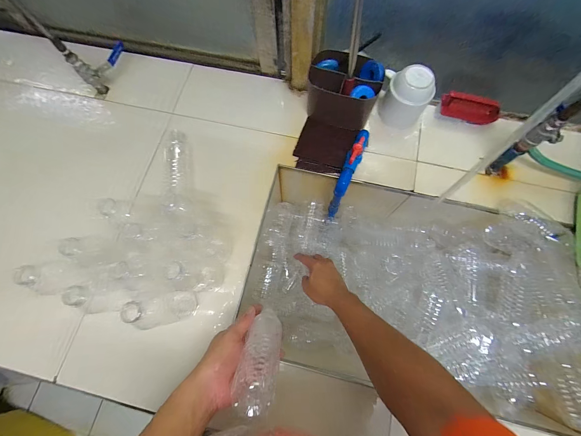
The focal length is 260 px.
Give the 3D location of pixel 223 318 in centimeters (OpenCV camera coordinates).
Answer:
(-13.1, 19.7, 50.2)

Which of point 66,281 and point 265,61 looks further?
point 265,61

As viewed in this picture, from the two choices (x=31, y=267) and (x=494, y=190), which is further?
(x=494, y=190)

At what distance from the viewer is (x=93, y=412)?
1.230 m

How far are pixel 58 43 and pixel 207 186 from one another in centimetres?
43.3

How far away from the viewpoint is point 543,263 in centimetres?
59.5

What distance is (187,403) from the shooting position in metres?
0.322

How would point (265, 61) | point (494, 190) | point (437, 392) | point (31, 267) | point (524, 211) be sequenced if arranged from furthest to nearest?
point (265, 61), point (494, 190), point (524, 211), point (31, 267), point (437, 392)

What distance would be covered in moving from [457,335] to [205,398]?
0.488 meters

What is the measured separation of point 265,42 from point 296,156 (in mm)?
270

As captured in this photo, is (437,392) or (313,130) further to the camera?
(313,130)

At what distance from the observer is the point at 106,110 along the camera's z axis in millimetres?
674

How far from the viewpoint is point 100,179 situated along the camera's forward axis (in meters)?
0.705

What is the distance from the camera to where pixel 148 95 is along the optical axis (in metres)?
0.675

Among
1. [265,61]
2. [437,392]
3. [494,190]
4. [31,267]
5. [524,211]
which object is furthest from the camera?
[265,61]

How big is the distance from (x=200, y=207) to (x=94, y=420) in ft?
4.487

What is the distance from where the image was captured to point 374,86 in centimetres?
52.6

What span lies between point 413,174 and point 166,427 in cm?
62.4

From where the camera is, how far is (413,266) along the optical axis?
0.679m

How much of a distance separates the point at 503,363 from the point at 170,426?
57.8cm

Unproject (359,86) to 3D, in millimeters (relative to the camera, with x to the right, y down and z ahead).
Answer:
(143, -271, 530)

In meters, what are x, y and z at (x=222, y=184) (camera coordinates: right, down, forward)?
(-0.158, -0.077, 0.592)

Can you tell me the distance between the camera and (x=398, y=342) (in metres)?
0.365
